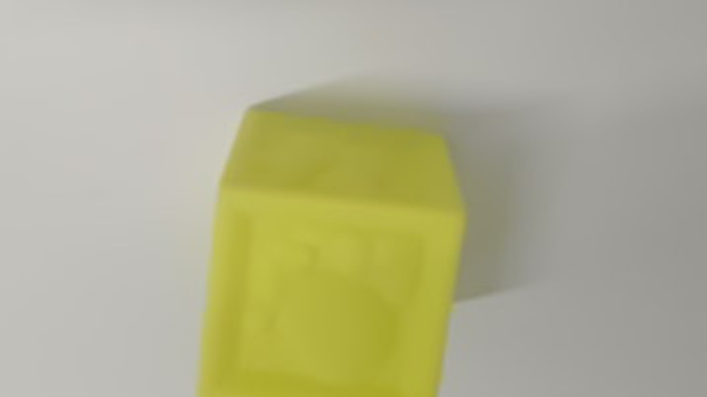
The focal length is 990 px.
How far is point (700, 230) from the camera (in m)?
0.27
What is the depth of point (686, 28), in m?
0.26
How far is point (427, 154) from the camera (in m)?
0.25
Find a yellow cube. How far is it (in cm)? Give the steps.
Location: (340, 217)
Edges: (215, 255), (455, 285)
Apparent size = sqrt((455 - 215)**2 + (285 - 255)**2) = 242 px
Actual size ~ 5.3 cm
Distance from the camera = focal length * actual size / apparent size = 990 * 5.3 / 242 = 21.7 cm
